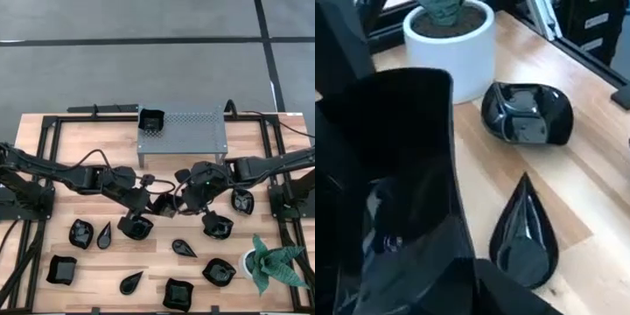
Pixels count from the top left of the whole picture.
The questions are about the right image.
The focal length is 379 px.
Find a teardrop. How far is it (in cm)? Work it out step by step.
Location: (526, 232)
Edges: (500, 216), (558, 247)
Span in the image = sqrt((558 - 500)^2 + (247 - 216)^2) = 66 px
Real span: about 5.0 cm
Depth = focal length * real span / span in the image = 379 * 5.0 / 66 = 28.7 cm
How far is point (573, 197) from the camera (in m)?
0.321
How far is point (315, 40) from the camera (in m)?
0.133
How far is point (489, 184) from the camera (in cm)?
34.0
